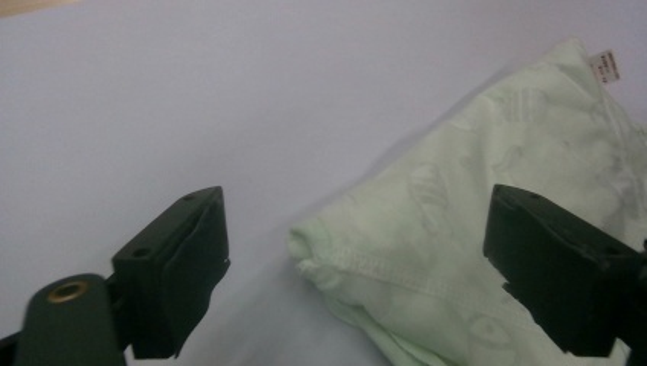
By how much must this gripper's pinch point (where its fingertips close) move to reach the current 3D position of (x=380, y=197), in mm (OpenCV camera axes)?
(15, -1, 32)

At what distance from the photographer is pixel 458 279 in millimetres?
130

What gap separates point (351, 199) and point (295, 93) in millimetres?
86

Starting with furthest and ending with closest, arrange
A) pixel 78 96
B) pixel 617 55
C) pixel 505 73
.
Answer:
pixel 617 55, pixel 505 73, pixel 78 96

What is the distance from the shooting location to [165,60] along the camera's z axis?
205mm

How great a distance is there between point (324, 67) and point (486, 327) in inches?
6.67

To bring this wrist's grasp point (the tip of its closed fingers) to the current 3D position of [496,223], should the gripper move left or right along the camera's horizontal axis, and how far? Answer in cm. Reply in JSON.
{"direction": "right", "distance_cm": 3.4}

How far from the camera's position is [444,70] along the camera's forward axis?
0.732ft

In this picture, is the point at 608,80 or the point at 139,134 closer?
the point at 139,134

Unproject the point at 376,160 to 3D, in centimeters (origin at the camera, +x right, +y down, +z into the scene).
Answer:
(2.7, -1.2, 17.4)

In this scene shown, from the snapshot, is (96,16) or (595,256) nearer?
(595,256)

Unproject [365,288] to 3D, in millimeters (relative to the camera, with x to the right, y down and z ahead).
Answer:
(15, 38, 120)

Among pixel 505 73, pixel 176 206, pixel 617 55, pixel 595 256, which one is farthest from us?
pixel 617 55

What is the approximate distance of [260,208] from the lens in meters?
0.152

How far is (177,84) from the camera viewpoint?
0.634 ft

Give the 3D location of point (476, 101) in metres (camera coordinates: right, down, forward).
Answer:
(0.091, -0.049, 0.196)

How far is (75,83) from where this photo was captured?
187 millimetres

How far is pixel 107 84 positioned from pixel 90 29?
2.38 inches

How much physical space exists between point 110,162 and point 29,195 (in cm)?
3.4

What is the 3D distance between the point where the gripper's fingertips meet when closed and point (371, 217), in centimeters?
2.8

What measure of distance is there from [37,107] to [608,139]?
1.032 feet

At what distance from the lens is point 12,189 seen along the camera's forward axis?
0.478 feet

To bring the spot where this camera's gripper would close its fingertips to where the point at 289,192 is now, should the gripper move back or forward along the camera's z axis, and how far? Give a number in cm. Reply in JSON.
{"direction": "forward", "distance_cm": 4.4}

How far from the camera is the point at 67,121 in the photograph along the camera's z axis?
171mm

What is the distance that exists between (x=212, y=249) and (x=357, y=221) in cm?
6.6

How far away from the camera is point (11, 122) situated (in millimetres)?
167
